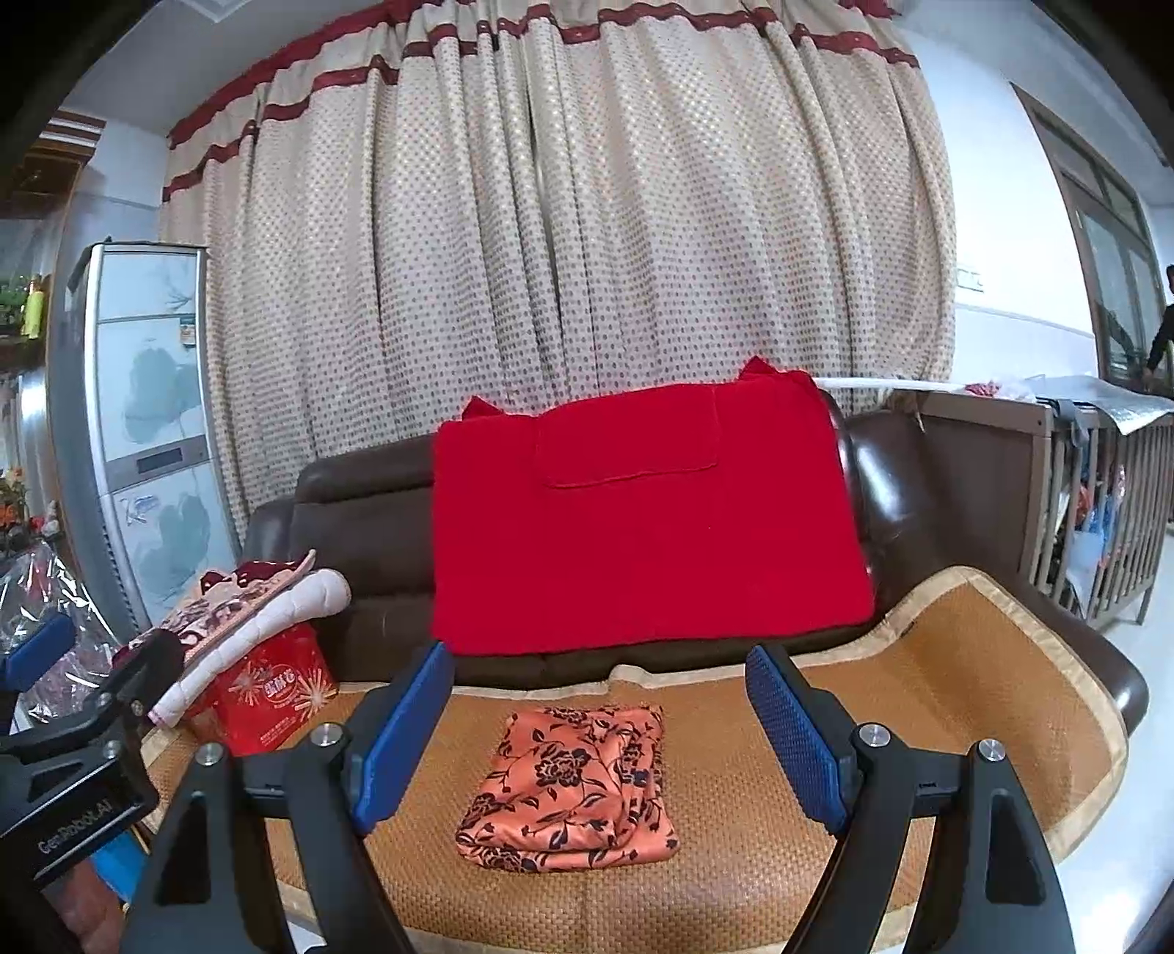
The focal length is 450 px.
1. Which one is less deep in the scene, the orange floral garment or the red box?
The orange floral garment
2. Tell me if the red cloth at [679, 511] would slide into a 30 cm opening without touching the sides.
No
